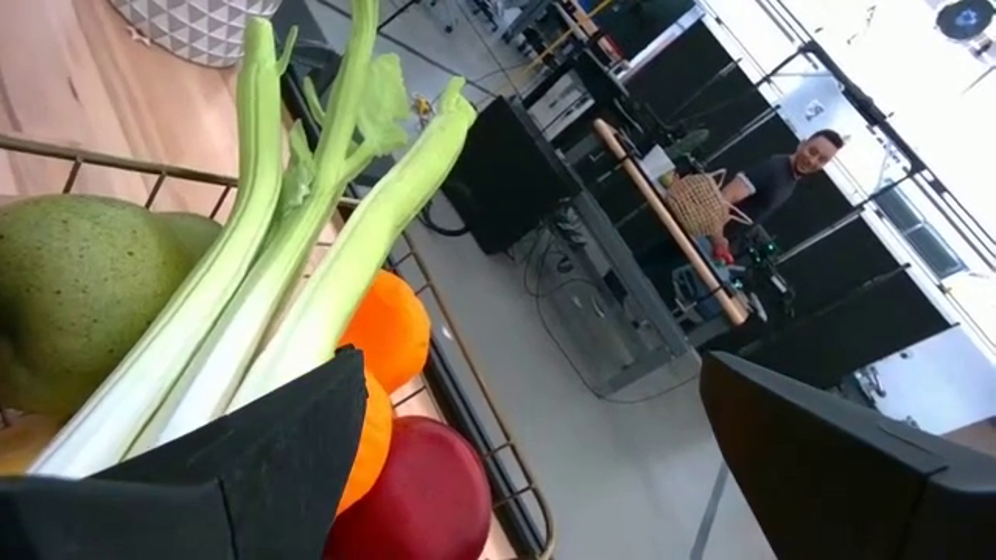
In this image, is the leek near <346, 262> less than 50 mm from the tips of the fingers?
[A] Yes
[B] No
[B]
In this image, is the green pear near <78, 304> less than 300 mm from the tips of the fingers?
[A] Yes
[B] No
[A]
